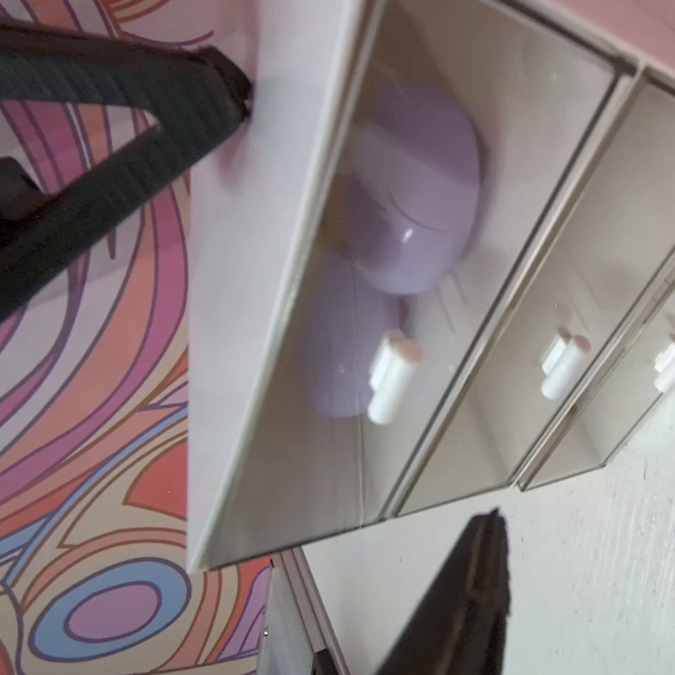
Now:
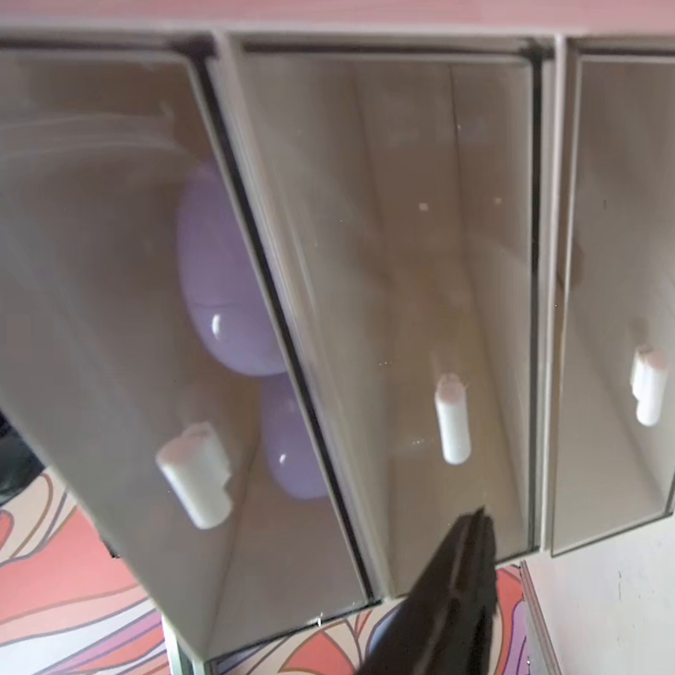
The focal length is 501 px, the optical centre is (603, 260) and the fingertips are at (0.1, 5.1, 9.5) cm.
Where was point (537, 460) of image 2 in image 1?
[560, 412]
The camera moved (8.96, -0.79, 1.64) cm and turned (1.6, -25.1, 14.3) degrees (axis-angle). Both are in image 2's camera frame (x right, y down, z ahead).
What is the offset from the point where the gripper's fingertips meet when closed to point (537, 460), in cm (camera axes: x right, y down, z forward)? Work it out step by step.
In image 1: (560, 412)
Lens distortion: small
Without the rotation = (560, 412) rotated by (-1.6, 25.1, -14.3) degrees = (832, 418)
Parallax in x = 832 − 537 = 295 px
Pixels from centre = 832 − 603 = 229 px
Depth = (focal length × move right − pixels from centre × move ahead) / parallax = (501 × 8.96 − 229 × 1.64) / 295 = (4488.96 − 375.56) / 295 = 4113.4 / 295 = 13.9 cm
Right of the camera ≈ -1.9 cm
Down from the camera ≈ 5.2 cm
From the fingertips = (right, down, depth) − fingertips = (-1.9, 5.2, 13.9) − (0.1, 5.1, 9.5) = (-2.0, 0.1, 4.4) cm
Between the fingers? no
